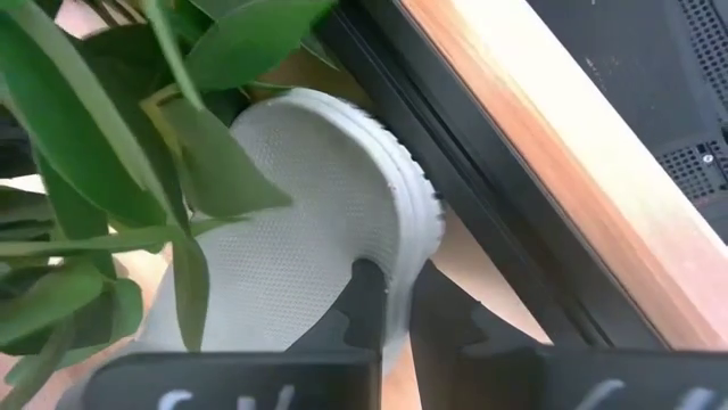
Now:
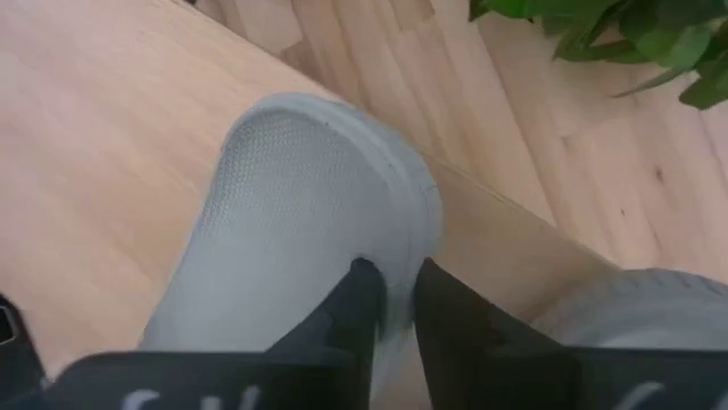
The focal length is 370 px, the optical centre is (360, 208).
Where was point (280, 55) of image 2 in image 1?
out of view
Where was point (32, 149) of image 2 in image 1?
out of view
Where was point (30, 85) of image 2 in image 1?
out of view
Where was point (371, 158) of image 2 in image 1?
moved
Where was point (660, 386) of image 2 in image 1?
on the gripper
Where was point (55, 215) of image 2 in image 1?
out of view
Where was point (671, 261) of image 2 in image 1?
out of view
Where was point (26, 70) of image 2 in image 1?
out of view
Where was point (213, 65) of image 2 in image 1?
out of view
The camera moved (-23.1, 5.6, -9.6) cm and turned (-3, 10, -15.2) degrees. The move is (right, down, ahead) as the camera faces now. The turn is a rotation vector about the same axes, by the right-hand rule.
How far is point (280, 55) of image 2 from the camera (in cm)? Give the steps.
In image 1: out of view, so can't triangulate
Depth ~ 29.5 cm
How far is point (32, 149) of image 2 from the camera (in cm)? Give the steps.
In image 1: out of view, so can't triangulate
Depth ~ 18.5 cm
